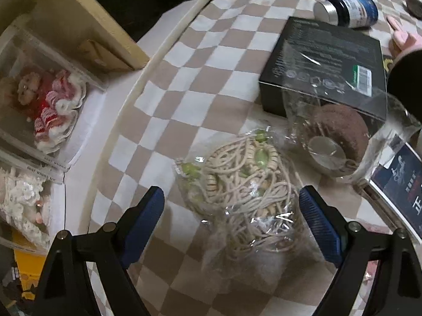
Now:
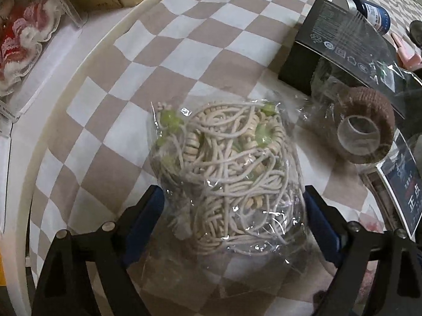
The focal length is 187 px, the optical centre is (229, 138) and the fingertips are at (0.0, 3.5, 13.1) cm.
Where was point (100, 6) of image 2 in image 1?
[116, 70]
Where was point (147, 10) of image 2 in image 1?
[154, 69]
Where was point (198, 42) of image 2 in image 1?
[197, 92]
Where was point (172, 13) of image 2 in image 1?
[175, 67]
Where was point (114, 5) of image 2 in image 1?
[126, 68]
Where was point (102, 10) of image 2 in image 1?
[118, 72]
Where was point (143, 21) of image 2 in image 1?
[153, 80]
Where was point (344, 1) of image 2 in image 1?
[321, 7]
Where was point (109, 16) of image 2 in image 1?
[125, 79]
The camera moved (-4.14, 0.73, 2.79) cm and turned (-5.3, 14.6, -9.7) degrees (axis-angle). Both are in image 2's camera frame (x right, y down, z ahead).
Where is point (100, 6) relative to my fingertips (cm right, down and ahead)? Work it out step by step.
Same point in image 1: (116, 70)
Lens distortion: too large to triangulate
Estimated depth ≈ 14.8 cm
Right of the camera ≈ -16.2 cm
Down from the camera ≈ -16.6 cm
Offset = (right, down, depth) - fingertips = (-16.2, -16.6, 14.8) - (0.0, 3.5, 13.1) = (-16.2, -20.1, 1.7) cm
Between the fingers? no
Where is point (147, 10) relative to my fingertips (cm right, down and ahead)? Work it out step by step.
Same point in image 1: (154, 69)
Lens distortion: too large to triangulate
Estimated depth ≈ 14.3 cm
Right of the camera ≈ -8.3 cm
Down from the camera ≈ -12.9 cm
Offset = (right, down, depth) - fingertips = (-8.3, -12.9, 14.3) - (0.0, 3.5, 13.1) = (-8.3, -16.4, 1.2) cm
Between the fingers? no
